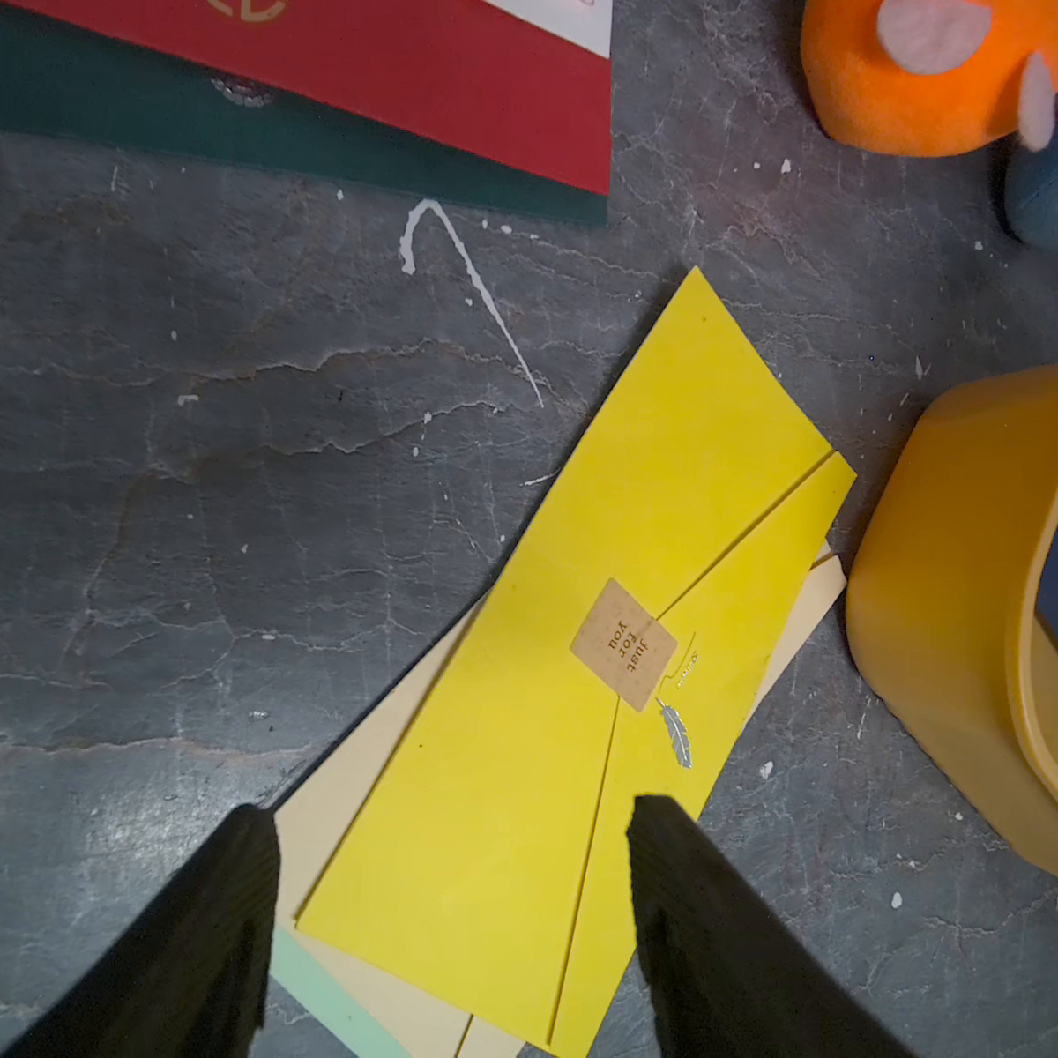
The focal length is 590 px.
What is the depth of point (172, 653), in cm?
14.4
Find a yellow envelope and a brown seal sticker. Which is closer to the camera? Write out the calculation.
Yellow envelope: pixel (475, 883), depth: about 17.7 cm
Brown seal sticker: pixel (622, 641), depth: about 19.8 cm
Depths: 17.7 < 19.8
Answer: yellow envelope
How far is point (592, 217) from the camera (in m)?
0.193
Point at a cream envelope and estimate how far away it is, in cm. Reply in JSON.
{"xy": [376, 1011], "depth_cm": 16.6}
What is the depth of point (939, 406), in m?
0.249
